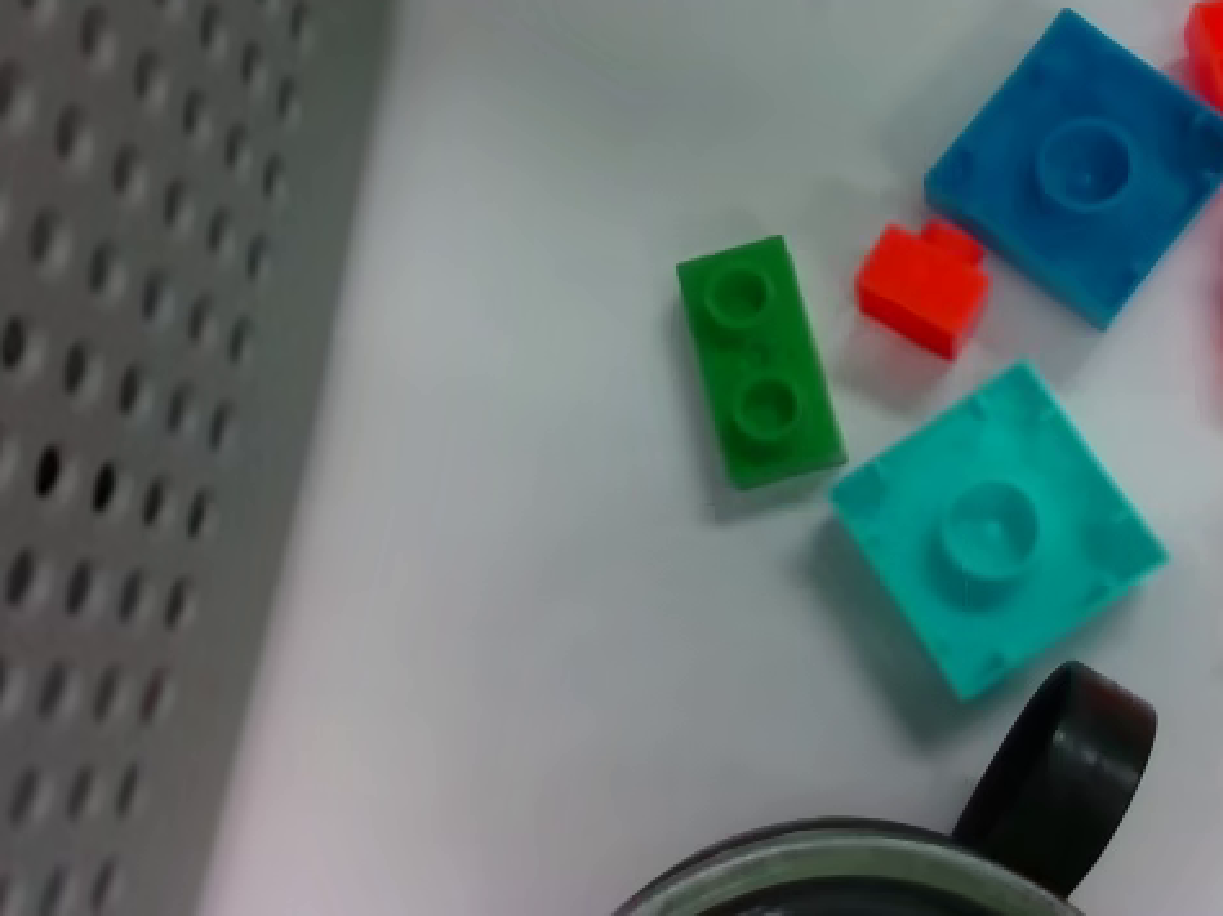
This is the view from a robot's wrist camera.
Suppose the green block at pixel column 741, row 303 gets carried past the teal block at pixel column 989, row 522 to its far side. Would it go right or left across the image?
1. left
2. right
2
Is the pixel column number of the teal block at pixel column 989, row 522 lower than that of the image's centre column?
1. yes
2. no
2
